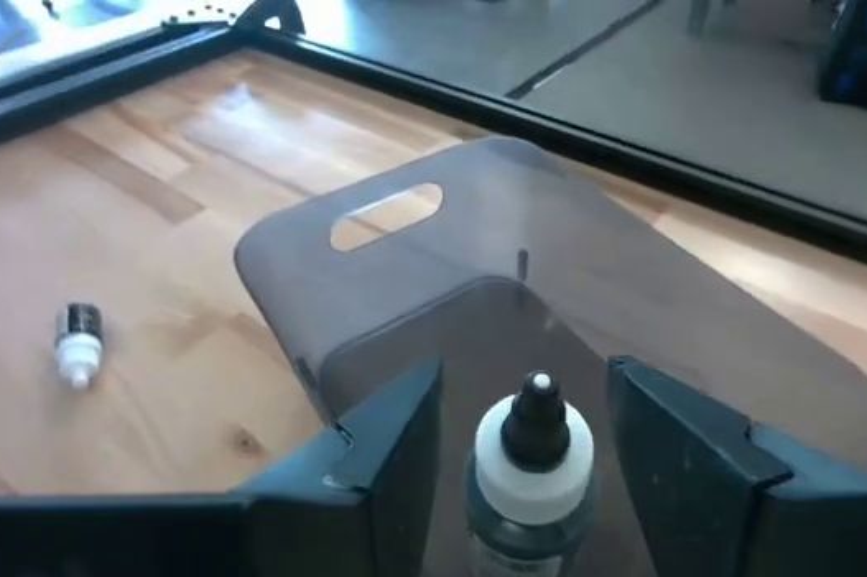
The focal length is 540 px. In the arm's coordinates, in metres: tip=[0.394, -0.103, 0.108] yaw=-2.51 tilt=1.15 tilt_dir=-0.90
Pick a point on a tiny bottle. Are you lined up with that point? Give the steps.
Tiny bottle: pixel (78, 344)
Going straight down, the gripper lands at: (539, 384)
Error right in the picture ~ -0.213 m
Error up in the picture ~ 0.096 m
Picture right, in the arm's axes = (cos(yaw), sin(yaw)) = (cos(-2.51), sin(-2.51)) = (-0.807, -0.590)
Picture up, in the arm's axes = (-sin(yaw), cos(yaw)) = (0.590, -0.807)
Move = error right * picture right + error up * picture up = -0.213 * (-0.807, -0.590) + 0.096 * (0.590, -0.807) = (0.229, 0.048) m
Target = tip + move = (0.394, -0.103) + (0.229, 0.048) = (0.623, -0.055) m
Length of the move = sqrt(0.229**2 + 0.048**2) = 0.234 m
Lined up (within 0.02 m)? 0.234 >= 0.02, so no
